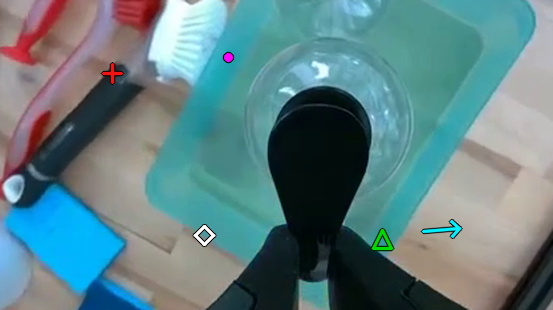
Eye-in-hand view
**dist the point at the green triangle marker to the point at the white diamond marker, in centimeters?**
16.2

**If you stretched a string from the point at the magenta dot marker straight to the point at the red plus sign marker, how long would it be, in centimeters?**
10.2

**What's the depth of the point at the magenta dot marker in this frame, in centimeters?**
37.2

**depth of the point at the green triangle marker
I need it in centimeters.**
37.6

